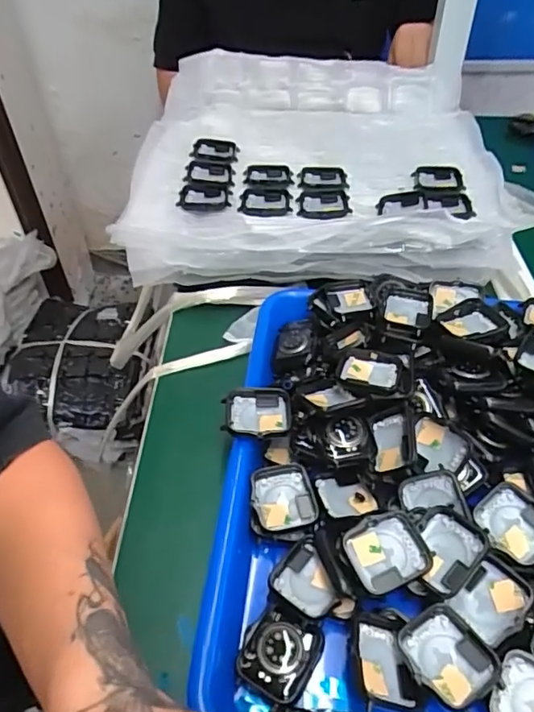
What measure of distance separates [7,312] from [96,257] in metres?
0.55

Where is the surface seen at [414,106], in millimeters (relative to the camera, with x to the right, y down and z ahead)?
(178, -301, 640)

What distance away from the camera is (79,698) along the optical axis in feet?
0.62

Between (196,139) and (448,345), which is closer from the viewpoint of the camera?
(448,345)

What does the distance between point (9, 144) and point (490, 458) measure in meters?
1.30

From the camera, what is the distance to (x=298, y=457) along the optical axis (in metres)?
0.35

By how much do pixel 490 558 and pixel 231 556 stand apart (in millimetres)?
152

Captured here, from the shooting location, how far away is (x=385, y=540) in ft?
0.98

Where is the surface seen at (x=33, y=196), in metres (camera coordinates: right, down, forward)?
(-0.571, -0.391, 1.302)

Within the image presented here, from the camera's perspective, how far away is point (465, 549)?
293mm

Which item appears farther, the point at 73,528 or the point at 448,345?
the point at 448,345

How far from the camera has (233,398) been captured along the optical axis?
0.36 metres

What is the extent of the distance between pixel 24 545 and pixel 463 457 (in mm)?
255

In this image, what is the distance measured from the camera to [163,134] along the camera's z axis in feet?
1.92

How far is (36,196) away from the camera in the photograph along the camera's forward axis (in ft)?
4.36

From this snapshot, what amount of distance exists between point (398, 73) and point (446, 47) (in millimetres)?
72

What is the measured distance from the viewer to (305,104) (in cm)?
63.3

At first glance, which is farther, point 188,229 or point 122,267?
point 122,267

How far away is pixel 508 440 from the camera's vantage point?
1.144ft

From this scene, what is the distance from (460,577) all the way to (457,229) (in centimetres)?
26.7

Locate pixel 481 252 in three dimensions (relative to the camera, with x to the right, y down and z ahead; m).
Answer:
(0.181, -0.087, 0.447)

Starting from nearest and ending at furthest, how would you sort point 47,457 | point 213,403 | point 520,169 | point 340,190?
point 47,457, point 213,403, point 340,190, point 520,169

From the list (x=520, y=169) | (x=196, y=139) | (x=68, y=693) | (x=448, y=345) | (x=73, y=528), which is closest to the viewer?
(x=68, y=693)
